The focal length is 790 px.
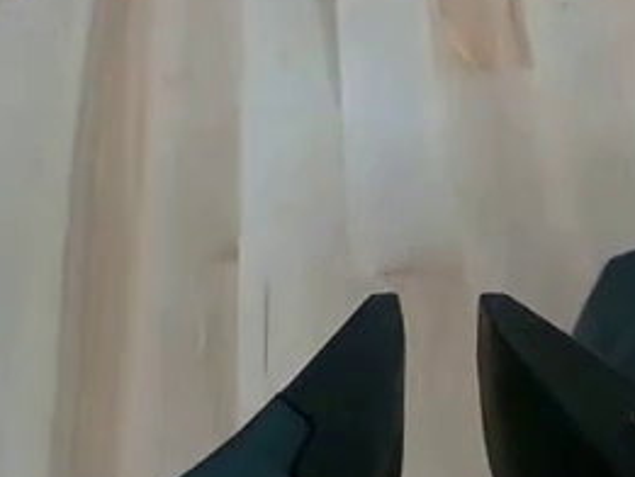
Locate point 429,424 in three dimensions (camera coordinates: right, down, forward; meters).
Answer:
(0.041, 0.066, 0.283)

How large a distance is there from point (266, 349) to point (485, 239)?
3.76 inches

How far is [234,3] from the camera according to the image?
388 millimetres

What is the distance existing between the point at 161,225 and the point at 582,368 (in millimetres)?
276

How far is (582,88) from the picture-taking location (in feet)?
1.086

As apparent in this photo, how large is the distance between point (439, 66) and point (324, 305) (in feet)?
0.400

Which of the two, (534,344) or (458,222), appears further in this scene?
(458,222)

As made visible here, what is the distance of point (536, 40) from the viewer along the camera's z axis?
347mm

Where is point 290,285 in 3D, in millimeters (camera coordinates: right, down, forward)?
(-10, 18, 317)

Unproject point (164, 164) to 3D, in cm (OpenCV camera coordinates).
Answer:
(-6.6, -3.3, 35.3)

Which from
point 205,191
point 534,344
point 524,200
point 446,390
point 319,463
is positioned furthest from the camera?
point 205,191

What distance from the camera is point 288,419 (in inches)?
2.80

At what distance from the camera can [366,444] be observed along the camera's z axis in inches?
2.64

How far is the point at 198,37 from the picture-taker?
1.254 feet

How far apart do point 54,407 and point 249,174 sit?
0.120 metres

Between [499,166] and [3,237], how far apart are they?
214mm

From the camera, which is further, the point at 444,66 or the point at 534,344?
the point at 444,66

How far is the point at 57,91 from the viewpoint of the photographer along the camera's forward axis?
382 mm

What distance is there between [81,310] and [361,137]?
136 millimetres

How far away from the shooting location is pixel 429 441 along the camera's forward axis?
280 millimetres

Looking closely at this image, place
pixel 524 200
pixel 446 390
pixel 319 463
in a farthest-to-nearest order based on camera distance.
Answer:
1. pixel 524 200
2. pixel 446 390
3. pixel 319 463

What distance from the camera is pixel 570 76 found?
1.100ft

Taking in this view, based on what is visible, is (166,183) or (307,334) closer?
(307,334)
